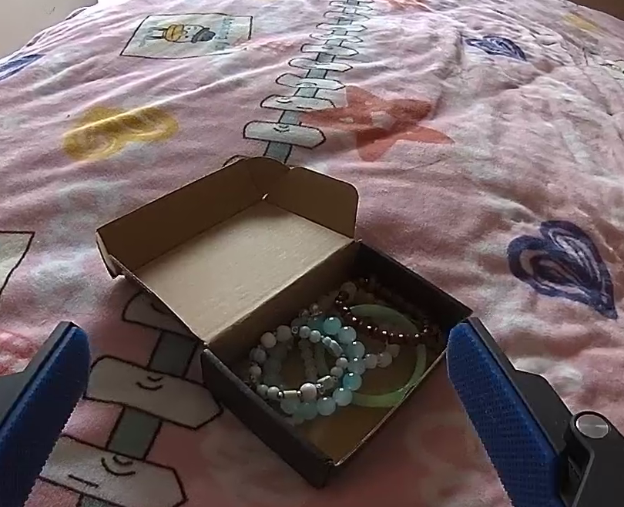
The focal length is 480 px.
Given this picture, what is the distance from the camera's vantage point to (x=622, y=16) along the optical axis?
1556 millimetres

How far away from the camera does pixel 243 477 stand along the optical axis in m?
0.246

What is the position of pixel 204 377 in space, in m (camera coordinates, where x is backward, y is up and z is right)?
(-0.277, -0.077, -0.064)

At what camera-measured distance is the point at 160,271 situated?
0.325 metres

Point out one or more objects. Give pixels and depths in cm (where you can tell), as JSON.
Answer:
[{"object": "green bangle", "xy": [393, 380]}, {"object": "open cardboard box", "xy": [270, 291], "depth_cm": 30.7}]

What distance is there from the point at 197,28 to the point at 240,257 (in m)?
0.516

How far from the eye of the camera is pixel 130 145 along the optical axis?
1.423 feet

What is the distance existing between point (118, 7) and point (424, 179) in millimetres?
651

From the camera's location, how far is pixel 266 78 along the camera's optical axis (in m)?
0.561

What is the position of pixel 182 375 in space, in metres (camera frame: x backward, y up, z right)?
(-0.286, -0.079, -0.080)

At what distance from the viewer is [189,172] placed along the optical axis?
42.6 cm

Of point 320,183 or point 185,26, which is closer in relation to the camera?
point 320,183

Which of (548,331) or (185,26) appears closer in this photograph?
(548,331)

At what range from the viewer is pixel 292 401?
10.74 inches

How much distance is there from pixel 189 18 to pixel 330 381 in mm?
663

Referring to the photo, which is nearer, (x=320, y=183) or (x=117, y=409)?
(x=117, y=409)

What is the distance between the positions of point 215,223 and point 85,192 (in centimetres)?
12.6

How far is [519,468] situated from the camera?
8.2 cm
